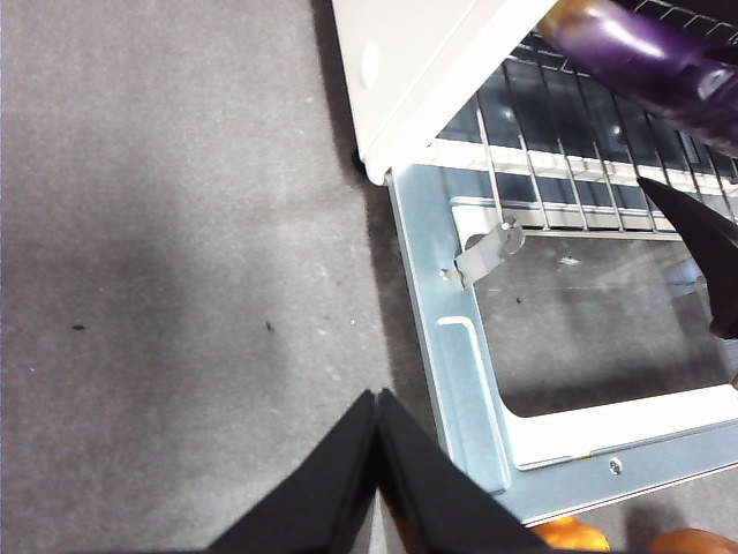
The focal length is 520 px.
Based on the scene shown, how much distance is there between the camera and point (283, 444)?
0.222m

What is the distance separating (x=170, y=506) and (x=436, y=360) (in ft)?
0.381

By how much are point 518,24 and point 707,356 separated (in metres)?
0.295

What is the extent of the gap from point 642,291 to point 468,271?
184 millimetres

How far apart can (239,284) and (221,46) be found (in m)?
0.138

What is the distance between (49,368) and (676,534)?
0.990 feet

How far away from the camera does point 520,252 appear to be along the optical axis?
32.5 centimetres

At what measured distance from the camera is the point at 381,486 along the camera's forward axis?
0.112m

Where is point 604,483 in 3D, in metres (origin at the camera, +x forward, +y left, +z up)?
(0.231, -0.099, -0.090)

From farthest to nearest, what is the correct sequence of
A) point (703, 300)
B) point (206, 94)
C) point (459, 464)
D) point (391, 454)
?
point (703, 300) → point (206, 94) → point (459, 464) → point (391, 454)

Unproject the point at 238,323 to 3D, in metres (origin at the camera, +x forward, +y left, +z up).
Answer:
(0.233, 0.062, -0.020)

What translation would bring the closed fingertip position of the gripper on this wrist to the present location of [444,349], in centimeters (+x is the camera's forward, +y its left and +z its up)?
(10.0, -2.7, -0.1)

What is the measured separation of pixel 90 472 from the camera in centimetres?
19.0

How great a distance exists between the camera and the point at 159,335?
0.218 m

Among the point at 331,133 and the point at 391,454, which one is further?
the point at 331,133

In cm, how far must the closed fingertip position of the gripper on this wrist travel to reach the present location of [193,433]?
11.8

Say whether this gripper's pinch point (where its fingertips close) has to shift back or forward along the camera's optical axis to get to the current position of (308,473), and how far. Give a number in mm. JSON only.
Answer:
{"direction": "back", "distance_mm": 38}

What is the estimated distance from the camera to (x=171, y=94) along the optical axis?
0.262 meters

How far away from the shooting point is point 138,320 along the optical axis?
0.709 feet

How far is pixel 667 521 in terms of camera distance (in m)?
0.294

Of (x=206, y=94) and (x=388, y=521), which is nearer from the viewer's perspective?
(x=388, y=521)

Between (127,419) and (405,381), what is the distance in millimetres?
123

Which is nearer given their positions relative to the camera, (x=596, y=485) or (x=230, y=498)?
(x=230, y=498)

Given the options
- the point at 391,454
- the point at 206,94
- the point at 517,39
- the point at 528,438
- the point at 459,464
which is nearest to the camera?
the point at 391,454

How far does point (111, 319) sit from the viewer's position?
8.35 inches

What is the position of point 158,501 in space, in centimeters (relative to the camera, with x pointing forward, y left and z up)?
(19.6, 8.2, -8.3)

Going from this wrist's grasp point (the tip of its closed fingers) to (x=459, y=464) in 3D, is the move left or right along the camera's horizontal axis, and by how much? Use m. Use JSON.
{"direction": "right", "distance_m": 0.031}
